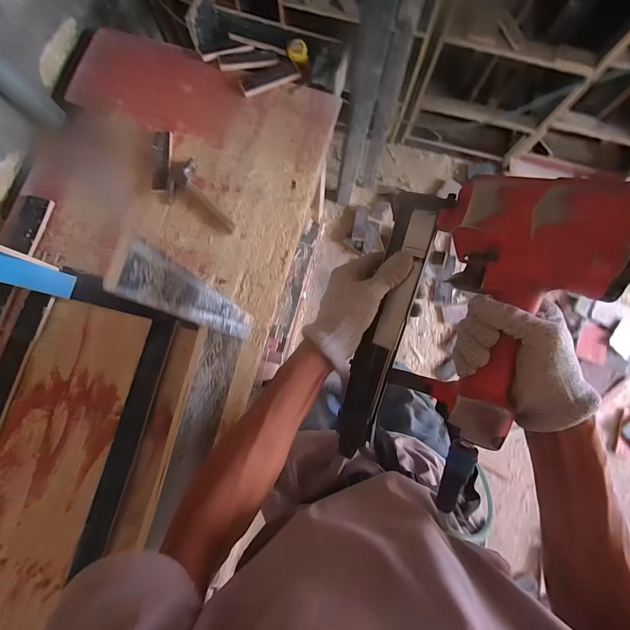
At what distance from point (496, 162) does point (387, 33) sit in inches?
39.71

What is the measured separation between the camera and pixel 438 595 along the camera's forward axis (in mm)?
213

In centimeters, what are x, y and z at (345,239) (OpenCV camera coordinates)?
(15.6, -39.0, 161.1)

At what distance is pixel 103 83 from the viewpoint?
36.84 inches

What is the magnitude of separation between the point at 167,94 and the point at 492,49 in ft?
3.586

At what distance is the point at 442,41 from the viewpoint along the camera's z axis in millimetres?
1081

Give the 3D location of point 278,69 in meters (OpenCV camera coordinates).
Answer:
(-0.111, -0.756, 0.955)

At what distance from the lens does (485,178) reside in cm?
28.0

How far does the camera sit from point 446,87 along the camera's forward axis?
1.500m

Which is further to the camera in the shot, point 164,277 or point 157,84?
point 157,84

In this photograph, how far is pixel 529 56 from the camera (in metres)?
1.077

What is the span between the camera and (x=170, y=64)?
957mm

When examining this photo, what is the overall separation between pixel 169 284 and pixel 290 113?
795 millimetres

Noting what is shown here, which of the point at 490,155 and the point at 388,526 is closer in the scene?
the point at 388,526

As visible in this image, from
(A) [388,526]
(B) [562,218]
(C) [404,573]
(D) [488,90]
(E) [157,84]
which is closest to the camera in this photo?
(C) [404,573]

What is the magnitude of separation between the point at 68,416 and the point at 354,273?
2.975 feet

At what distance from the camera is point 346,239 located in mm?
1609

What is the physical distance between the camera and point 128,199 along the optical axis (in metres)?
0.887

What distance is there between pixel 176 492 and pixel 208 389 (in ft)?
0.651

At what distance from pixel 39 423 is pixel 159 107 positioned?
0.956 meters

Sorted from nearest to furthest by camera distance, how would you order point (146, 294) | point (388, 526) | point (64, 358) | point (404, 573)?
1. point (404, 573)
2. point (388, 526)
3. point (146, 294)
4. point (64, 358)

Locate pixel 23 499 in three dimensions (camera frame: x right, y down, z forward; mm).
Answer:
(-761, 482, 808)

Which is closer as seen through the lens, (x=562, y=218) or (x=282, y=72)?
(x=562, y=218)
